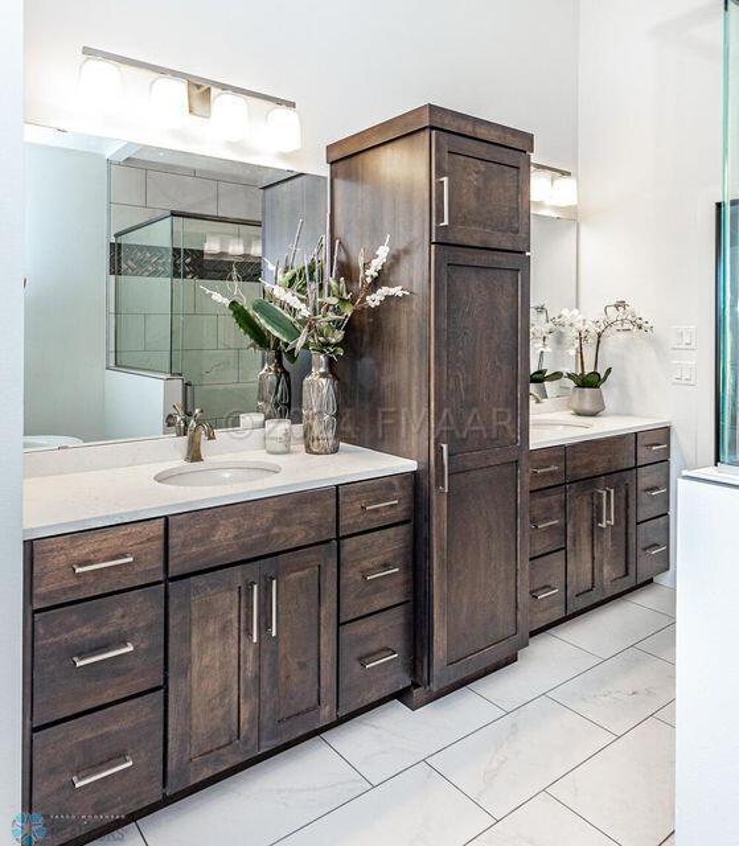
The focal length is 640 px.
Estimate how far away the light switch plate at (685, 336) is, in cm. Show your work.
Edge pixels: (672, 338), (696, 338)
Actual size ≈ 12.0 cm
Size in the image = 696 - 672 = 24 px
Depth = focal length × actual size / size in the image = 640 × 12.0 / 24 = 320.0 cm
